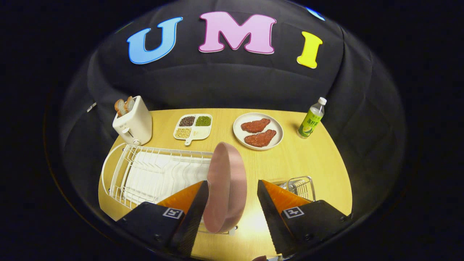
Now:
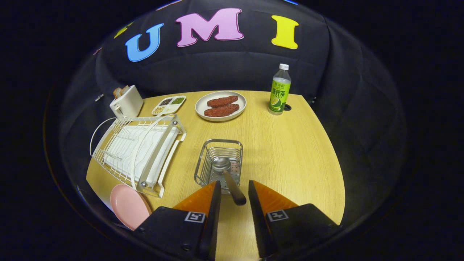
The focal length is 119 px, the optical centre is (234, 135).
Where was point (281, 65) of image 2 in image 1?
[321, 99]
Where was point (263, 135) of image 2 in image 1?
[301, 160]
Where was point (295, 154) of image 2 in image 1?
[323, 172]
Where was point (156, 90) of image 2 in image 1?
[165, 102]
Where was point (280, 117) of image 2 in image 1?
[307, 141]
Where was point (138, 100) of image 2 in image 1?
[147, 117]
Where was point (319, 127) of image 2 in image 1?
[333, 146]
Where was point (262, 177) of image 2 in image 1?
[308, 193]
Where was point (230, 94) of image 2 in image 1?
[261, 116]
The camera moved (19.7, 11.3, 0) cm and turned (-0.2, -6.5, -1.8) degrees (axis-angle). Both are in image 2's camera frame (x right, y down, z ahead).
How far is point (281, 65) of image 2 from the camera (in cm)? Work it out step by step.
In image 1: (321, 99)
Lens distortion: too large to triangulate
Estimated depth ≈ 28.4 cm
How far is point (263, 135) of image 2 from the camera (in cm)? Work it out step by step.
In image 1: (301, 160)
Lens distortion: too large to triangulate
Estimated depth ≈ 34.9 cm
